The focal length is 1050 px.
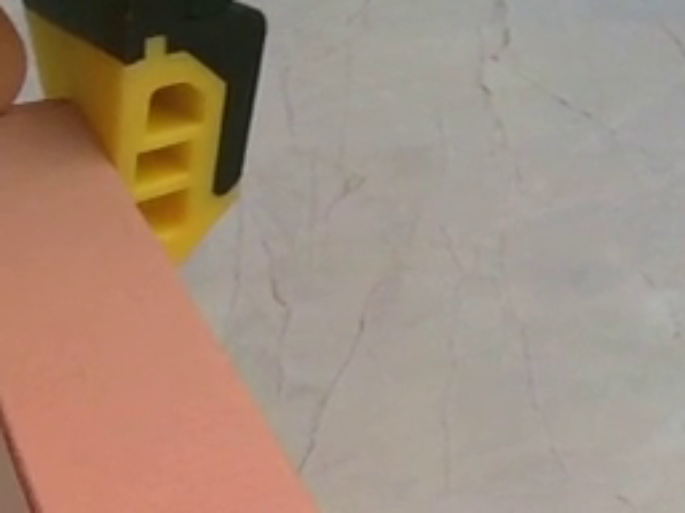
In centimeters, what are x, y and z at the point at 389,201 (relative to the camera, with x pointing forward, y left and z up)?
(32.8, -1.3, 1.6)

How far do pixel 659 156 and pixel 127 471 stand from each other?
0.26 metres

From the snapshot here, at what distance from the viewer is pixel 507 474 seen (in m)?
0.26

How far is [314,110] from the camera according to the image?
36.2 cm

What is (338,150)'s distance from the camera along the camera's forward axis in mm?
346

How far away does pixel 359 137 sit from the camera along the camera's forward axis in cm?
35.0

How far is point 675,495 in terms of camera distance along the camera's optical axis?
25.1 centimetres

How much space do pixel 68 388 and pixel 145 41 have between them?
0.07 metres

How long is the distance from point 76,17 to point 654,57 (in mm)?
247

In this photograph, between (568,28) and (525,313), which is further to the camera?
(568,28)

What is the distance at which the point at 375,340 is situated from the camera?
28.7cm

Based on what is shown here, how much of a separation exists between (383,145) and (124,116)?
0.588 feet

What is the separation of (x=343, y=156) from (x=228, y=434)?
0.23 metres

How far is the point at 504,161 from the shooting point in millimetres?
341

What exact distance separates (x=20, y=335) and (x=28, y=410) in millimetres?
15

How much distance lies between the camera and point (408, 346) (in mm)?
286

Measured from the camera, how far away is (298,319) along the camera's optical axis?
29.3cm

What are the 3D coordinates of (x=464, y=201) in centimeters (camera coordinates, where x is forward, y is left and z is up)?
(32.7, -3.6, 1.5)

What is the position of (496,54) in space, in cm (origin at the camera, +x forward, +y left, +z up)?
(38.2, -5.1, 6.8)
